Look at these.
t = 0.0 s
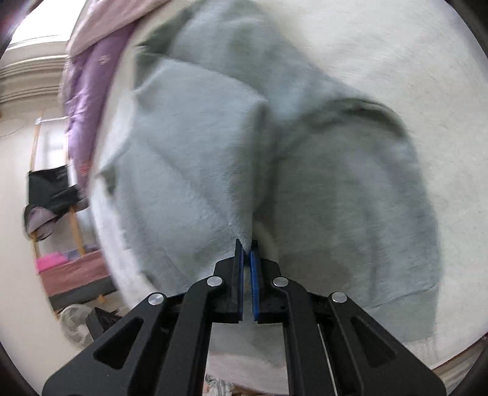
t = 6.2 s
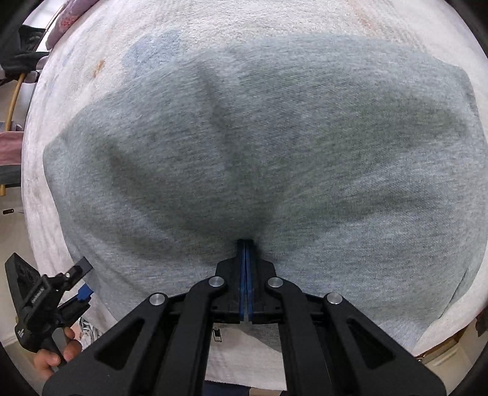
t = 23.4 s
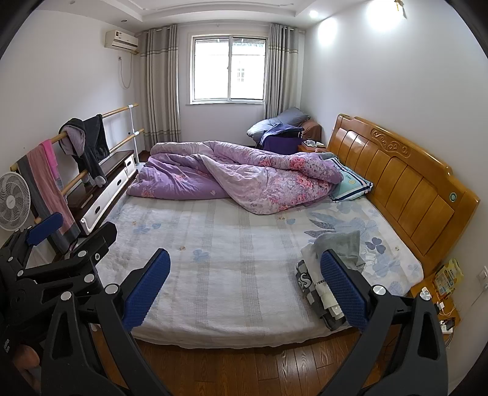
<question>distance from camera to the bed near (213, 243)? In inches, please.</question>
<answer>Around 39.7 in</answer>
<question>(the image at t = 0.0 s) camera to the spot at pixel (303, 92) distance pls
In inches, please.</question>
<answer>Around 4.9 in</answer>
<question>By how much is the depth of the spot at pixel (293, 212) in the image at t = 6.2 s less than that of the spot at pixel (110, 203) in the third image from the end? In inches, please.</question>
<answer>14.6 in</answer>
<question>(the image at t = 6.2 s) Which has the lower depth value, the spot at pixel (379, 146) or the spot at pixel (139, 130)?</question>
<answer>The spot at pixel (379, 146)</answer>
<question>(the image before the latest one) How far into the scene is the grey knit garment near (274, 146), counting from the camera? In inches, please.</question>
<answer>Around 3.9 in</answer>
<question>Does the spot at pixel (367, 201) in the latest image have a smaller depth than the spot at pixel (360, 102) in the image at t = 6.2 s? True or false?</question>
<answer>False</answer>
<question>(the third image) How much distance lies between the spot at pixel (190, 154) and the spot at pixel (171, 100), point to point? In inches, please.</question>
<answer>Around 83.7 in</answer>
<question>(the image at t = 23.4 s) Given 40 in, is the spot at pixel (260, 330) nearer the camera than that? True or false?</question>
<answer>True</answer>
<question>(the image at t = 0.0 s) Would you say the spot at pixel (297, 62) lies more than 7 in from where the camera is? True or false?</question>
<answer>False</answer>
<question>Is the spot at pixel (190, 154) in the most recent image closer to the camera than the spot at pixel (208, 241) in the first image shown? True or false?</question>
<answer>False</answer>
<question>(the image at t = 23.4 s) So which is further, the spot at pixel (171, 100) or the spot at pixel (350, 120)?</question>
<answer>The spot at pixel (171, 100)</answer>
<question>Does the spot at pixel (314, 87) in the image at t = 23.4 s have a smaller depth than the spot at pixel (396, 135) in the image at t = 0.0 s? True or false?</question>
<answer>False</answer>
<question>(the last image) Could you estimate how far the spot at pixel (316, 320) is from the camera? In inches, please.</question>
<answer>Around 25.5 in</answer>
